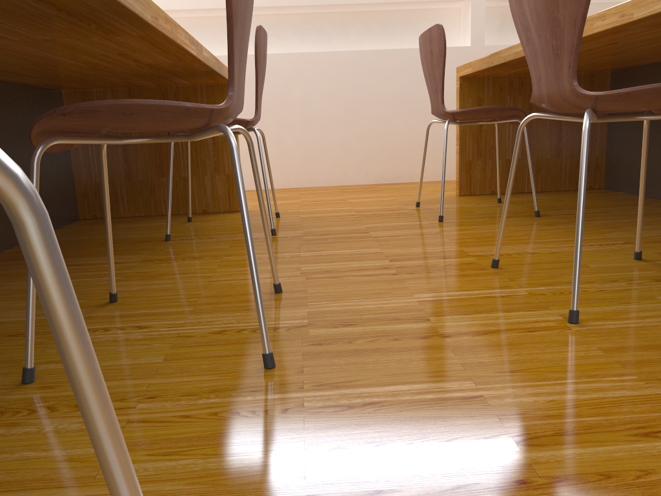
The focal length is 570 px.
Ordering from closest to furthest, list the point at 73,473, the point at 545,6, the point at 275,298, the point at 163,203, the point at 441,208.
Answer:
1. the point at 73,473
2. the point at 545,6
3. the point at 275,298
4. the point at 441,208
5. the point at 163,203

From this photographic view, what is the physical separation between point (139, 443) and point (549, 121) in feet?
8.40

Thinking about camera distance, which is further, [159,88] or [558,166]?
[558,166]

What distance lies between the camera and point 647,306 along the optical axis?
1.07m

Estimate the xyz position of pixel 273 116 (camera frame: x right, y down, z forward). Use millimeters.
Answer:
(-342, -787, 3429)

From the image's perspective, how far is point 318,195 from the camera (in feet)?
10.1

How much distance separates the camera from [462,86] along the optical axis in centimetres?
268

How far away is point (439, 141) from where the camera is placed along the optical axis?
3516 mm

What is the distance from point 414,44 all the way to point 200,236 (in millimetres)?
2241

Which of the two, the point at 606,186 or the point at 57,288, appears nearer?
the point at 57,288

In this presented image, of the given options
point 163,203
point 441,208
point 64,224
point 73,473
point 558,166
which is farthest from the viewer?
point 558,166

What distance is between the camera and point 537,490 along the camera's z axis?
556 millimetres

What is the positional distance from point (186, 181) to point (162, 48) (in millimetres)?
1192

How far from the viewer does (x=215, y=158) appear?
2526 mm

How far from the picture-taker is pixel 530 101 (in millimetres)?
1243

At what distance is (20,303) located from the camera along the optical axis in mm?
1276

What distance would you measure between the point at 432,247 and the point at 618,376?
0.90 meters

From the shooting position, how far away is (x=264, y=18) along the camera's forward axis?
11.5 ft

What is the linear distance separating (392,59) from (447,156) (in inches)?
26.5

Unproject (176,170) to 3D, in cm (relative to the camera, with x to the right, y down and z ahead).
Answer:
(-68, -34, 253)

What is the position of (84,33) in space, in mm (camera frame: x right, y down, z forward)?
(-491, -427, 1142)

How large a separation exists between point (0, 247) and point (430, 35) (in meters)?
1.64

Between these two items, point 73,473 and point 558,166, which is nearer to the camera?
point 73,473
